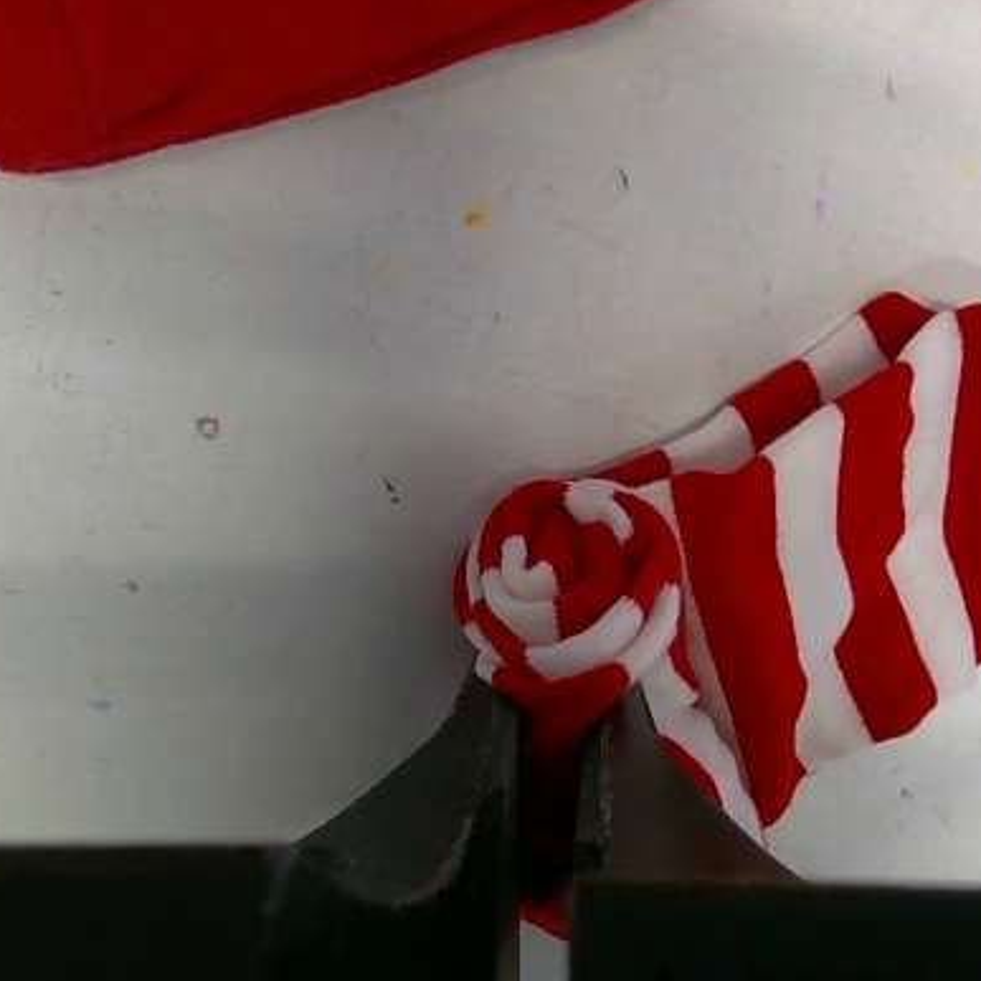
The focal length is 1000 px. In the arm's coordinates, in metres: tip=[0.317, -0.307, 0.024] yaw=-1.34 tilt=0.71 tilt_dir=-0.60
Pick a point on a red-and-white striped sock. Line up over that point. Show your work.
Red-and-white striped sock: pixel (868, 556)
Spot straight below the gripper: (525, 639)
Error right in the picture ≈ 0.060 m
Error up in the picture ≈ 0.006 m
Picture right, in the arm's axes = (cos(yaw), sin(yaw)) = (cos(-1.34), sin(-1.34)) = (0.229, -0.973)
Picture up, in the arm's axes = (-sin(yaw), cos(yaw)) = (0.973, 0.229)
Move = error right × picture right + error up × picture up = 0.060 × (0.229, -0.973) + 0.006 × (0.973, 0.229) = (0.020, -0.057) m
Goal = tip + move = (0.317, -0.307) + (0.020, -0.057) = (0.337, -0.364) m
Distance to move = √(0.020² + (-0.057)²) = 0.060 m
Lined up already (within 0.02 m)? 0.060 ≥ 0.02, so no
